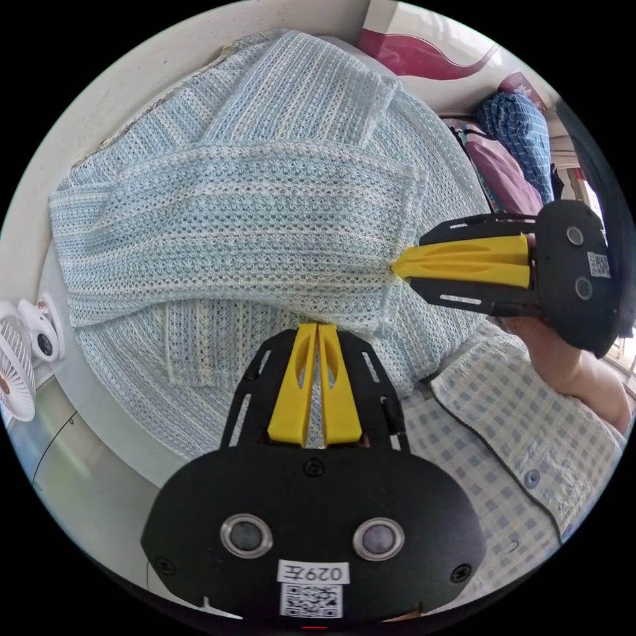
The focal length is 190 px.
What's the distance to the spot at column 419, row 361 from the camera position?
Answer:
28.1 centimeters
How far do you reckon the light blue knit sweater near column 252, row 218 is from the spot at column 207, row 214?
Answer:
5.7 centimeters
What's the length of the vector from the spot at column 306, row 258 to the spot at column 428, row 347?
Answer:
23.5 centimeters
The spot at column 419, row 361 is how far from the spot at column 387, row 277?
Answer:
15.3 centimeters
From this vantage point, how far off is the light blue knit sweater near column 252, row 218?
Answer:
18.5 centimeters
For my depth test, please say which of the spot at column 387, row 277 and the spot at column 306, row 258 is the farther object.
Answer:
The spot at column 387, row 277
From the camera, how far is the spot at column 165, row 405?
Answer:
23.1 centimeters
